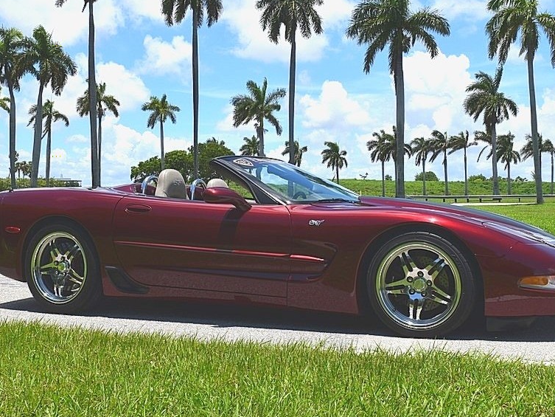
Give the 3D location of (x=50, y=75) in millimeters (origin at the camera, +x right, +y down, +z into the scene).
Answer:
(-18033, -10540, 56538)

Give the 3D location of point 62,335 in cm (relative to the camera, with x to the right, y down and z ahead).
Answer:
(-145, 85, 487)

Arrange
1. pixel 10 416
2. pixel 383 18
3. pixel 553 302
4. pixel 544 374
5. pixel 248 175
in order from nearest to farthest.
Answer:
pixel 10 416
pixel 544 374
pixel 553 302
pixel 248 175
pixel 383 18

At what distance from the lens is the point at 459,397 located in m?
3.34

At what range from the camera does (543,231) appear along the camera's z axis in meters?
5.54

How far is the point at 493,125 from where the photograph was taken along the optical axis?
2752 inches

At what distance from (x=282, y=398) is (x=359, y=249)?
1.91 metres

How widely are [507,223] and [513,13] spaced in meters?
43.7

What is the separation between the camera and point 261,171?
567 cm

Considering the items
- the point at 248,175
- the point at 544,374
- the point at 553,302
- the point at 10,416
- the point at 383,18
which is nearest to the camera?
the point at 10,416

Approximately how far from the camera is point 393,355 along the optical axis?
414 centimetres

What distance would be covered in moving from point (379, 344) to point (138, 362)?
1.61 meters

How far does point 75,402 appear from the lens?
10.8 feet

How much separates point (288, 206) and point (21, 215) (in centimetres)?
257

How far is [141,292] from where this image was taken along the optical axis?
578 cm

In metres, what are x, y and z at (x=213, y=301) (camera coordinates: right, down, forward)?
(-0.49, 0.71, 5.48)

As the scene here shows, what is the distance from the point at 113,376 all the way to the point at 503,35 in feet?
151

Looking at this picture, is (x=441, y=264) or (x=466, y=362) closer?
(x=466, y=362)

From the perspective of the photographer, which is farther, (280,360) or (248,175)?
(248,175)

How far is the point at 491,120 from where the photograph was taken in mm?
69394

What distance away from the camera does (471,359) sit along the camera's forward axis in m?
4.02

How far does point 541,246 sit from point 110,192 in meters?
3.48

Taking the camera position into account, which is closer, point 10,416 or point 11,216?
point 10,416
